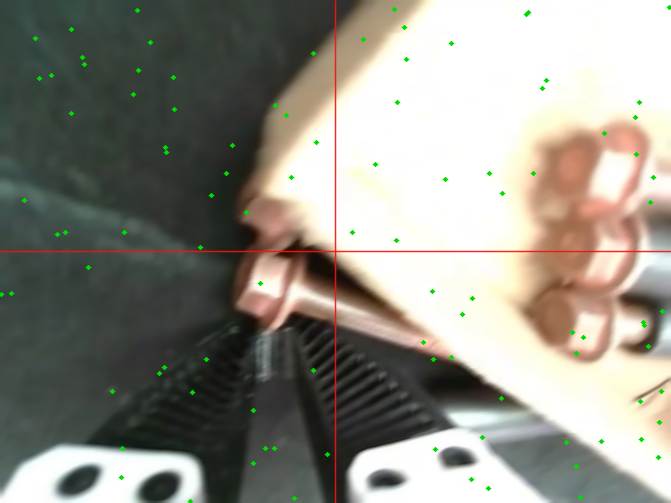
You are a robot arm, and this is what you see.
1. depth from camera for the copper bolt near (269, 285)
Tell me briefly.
Close to 11.1 cm.
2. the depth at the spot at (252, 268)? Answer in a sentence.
The camera is 11.1 cm from the spot at (252, 268).
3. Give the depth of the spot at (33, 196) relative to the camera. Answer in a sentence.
It's about 10.8 cm away.
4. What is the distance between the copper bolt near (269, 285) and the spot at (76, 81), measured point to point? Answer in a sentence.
My estimate is 6.0 cm.
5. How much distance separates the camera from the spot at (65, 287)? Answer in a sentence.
The depth is 11.6 cm.
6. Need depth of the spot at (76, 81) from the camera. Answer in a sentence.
It's about 10.1 cm away.
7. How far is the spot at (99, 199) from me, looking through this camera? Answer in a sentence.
The spot at (99, 199) sits about 11.0 cm away.
